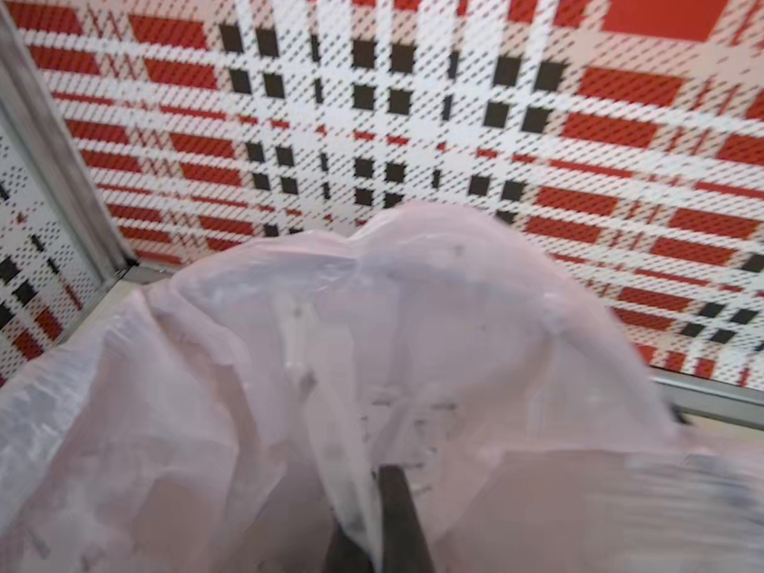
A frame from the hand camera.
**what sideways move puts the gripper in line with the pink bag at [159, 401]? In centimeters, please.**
left 7.5 centimetres

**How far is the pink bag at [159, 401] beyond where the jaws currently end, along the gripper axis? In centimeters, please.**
4.6 centimetres

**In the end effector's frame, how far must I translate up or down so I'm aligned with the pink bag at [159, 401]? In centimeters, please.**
down 2.1 centimetres

